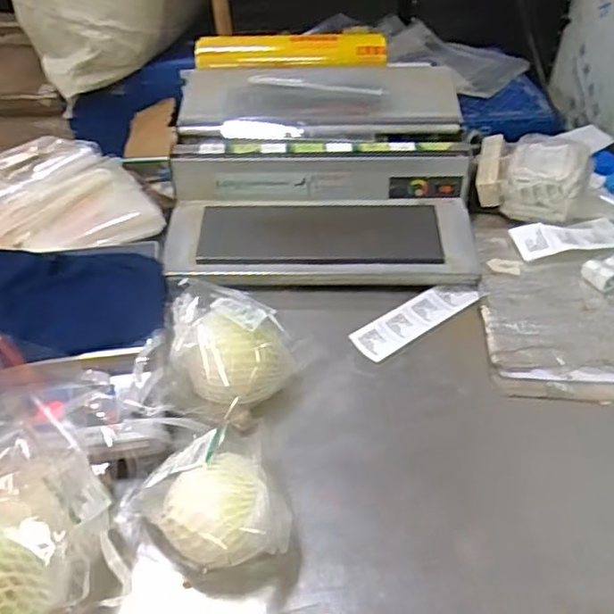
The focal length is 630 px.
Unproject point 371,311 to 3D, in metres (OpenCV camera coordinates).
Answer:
(0.094, 0.007, 0.919)

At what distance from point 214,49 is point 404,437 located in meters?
0.83

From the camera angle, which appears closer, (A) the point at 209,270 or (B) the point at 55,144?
(A) the point at 209,270

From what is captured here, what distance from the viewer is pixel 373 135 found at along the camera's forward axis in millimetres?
1051

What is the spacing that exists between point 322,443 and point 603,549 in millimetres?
325

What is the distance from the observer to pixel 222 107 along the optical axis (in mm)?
1090

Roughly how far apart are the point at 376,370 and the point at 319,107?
510 mm

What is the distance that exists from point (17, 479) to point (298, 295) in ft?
1.52

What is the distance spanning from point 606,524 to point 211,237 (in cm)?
67.0

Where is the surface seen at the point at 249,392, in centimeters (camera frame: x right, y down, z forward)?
(-6.8, 10.1, 74.8)

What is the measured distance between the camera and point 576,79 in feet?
5.09

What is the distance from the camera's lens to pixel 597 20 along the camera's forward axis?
1.45m

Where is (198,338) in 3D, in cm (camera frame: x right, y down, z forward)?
(-12.4, 3.6, 72.2)

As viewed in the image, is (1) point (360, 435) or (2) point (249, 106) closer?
(1) point (360, 435)

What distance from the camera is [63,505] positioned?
57.7 centimetres

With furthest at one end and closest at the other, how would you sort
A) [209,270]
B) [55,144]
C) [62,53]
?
[62,53]
[55,144]
[209,270]

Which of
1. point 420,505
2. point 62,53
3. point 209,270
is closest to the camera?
point 420,505

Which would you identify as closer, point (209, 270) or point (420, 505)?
point (420, 505)

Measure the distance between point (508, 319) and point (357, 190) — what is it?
322 millimetres

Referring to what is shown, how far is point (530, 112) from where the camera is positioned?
1278mm

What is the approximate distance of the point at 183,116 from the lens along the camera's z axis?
1.09 metres

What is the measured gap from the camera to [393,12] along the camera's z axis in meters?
1.46

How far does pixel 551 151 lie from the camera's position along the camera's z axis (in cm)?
109.5
